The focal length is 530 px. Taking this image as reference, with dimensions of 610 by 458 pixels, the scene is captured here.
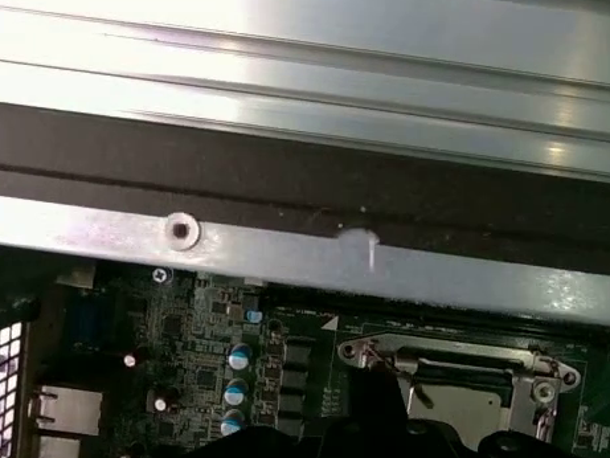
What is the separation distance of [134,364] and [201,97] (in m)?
0.123

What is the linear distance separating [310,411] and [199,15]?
183 mm

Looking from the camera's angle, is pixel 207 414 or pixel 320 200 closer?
pixel 320 200

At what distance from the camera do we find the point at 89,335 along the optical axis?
0.224m

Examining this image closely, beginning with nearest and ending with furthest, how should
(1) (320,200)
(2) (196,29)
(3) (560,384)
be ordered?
(1) (320,200), (3) (560,384), (2) (196,29)

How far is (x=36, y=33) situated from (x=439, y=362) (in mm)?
232

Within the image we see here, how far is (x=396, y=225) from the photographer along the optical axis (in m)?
0.068

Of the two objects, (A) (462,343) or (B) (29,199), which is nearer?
(B) (29,199)

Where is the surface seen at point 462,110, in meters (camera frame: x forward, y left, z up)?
(0.240, -0.074, 0.056)

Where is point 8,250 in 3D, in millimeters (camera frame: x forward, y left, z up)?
(133, 73, -5)

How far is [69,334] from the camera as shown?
220 mm

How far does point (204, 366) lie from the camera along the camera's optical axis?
22.9 centimetres

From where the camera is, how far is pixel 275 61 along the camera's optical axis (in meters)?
0.242

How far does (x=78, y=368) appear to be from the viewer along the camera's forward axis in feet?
0.713

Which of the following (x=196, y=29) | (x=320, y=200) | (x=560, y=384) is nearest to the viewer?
(x=320, y=200)

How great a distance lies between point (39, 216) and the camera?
0.235ft

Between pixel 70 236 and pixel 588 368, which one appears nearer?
pixel 70 236

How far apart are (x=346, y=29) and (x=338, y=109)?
3.6 centimetres

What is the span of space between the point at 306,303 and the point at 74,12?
0.168 metres

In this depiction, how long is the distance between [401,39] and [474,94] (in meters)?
0.043

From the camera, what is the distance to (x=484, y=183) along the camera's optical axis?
0.065m

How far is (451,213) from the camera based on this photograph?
0.066m

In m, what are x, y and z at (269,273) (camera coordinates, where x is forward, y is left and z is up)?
(0.070, 0.005, -0.006)
